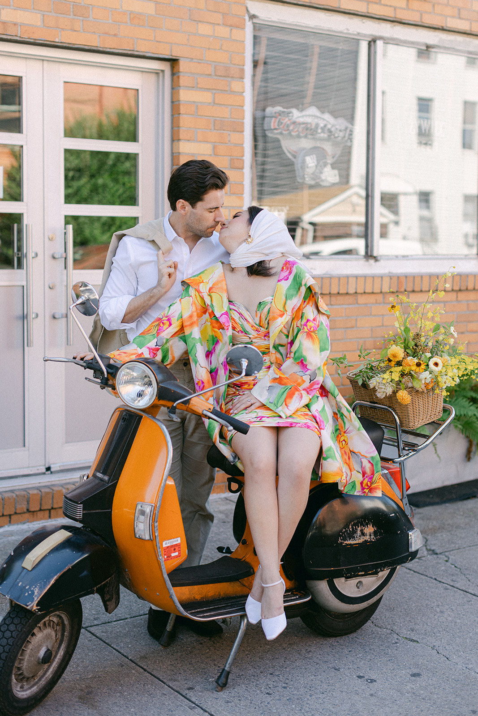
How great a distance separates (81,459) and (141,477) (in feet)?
6.92

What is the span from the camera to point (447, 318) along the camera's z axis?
6184mm

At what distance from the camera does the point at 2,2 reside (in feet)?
13.7

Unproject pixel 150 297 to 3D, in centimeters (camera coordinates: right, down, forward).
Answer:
(-37, -25, 334)

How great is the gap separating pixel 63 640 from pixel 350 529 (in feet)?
3.93

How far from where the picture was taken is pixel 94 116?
4734 millimetres

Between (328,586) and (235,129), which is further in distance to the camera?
(235,129)

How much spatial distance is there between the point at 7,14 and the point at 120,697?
11.1 ft

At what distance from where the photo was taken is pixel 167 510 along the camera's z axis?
9.38 feet

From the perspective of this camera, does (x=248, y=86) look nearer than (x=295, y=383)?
No

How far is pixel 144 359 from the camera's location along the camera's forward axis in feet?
9.14

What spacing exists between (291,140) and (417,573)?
119 inches

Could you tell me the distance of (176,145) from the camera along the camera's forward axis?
483cm

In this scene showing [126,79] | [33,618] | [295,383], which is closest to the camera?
[33,618]

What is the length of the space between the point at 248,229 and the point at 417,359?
4.81 feet

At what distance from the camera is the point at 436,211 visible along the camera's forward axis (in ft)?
21.0

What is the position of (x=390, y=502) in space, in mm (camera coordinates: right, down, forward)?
(646, 618, 3398)

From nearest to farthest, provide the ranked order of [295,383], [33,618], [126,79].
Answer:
[33,618], [295,383], [126,79]

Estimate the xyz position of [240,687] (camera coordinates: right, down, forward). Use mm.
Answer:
(5, 1265, 3061)

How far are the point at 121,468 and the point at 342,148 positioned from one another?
12.1 feet

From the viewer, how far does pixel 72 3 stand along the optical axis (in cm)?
438

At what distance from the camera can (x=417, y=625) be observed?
11.9 ft

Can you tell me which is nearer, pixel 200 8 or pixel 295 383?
pixel 295 383
